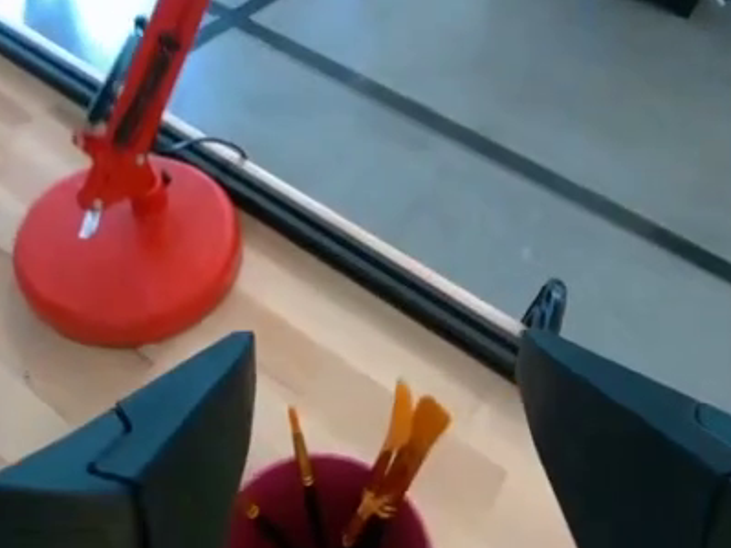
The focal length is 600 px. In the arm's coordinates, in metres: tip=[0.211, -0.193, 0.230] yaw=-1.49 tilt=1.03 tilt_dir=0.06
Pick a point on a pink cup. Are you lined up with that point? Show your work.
Pink cup: pixel (319, 530)
Going straight down, the gripper lands at: (367, 523)
Error right in the image ~ -0.016 m
Error up in the image ~ 0.001 m
Image right, in the arm's axes = (cos(yaw), sin(yaw)) = (cos(-1.49), sin(-1.49)) = (0.081, -0.997)
Image up, in the arm's axes = (-sin(yaw), cos(yaw)) = (0.997, 0.081)
Move = error right * image right + error up * image up = -0.016 * (0.081, -0.997) + 0.001 * (0.997, 0.081) = (0.000, 0.016) m
New position = tip + move = (0.211, -0.193) + (0.000, 0.016) = (0.211, -0.177) m
Length of the move = sqrt(0.000**2 + 0.016**2) = 0.016 m
Lined up (within 0.02 m)? 0.016 < 0.02, so yes
